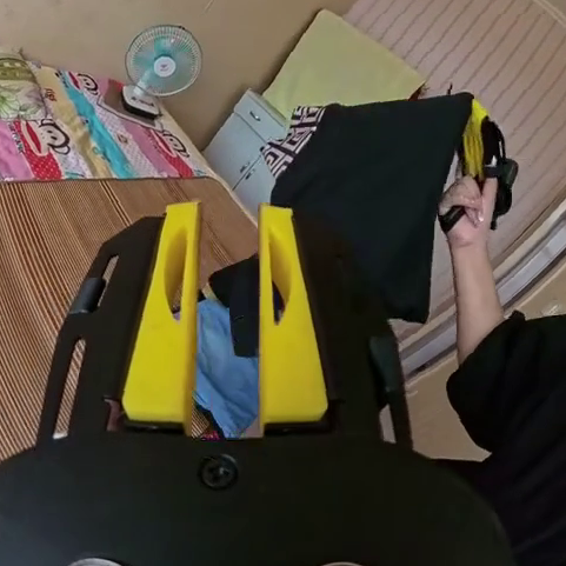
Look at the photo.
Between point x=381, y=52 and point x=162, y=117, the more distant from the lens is point x=381, y=52.
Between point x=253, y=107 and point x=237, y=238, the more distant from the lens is point x=253, y=107.
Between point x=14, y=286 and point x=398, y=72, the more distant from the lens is point x=398, y=72.
